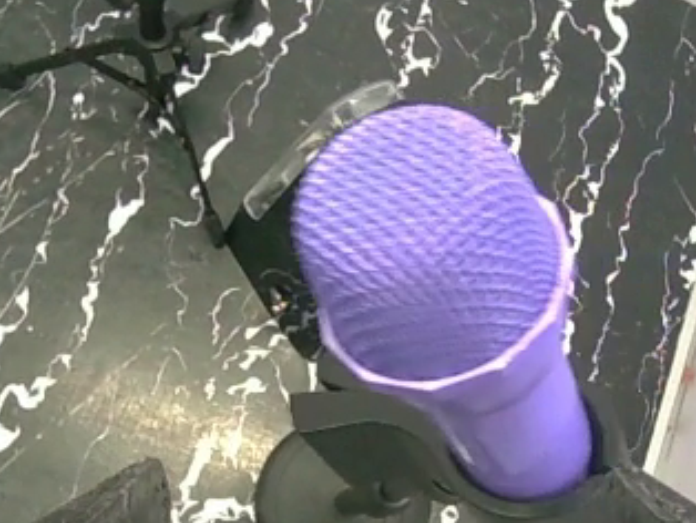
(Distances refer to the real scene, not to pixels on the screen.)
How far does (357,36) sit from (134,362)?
11.01 inches

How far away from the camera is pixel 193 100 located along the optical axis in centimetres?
60.3

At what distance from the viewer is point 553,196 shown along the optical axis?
0.628 meters

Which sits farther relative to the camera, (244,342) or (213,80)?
(213,80)

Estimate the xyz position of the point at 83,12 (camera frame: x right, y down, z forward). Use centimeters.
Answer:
(-17.6, -16.4, 60.9)

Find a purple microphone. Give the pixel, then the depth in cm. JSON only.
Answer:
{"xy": [444, 271], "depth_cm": 14.4}

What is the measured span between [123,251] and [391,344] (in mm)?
438

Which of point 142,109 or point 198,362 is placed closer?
point 198,362

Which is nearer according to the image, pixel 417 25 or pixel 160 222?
pixel 160 222

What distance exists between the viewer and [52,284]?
54.9 cm

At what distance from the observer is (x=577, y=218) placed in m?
0.625

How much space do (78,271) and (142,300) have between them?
0.141 ft

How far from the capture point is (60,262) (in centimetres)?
55.4

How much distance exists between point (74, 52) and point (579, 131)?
351mm

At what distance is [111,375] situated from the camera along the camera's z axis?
1.760 feet

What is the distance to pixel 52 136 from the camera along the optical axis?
579 mm

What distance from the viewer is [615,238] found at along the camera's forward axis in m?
0.627

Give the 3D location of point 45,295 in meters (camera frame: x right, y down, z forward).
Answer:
(-0.186, 0.022, 0.546)
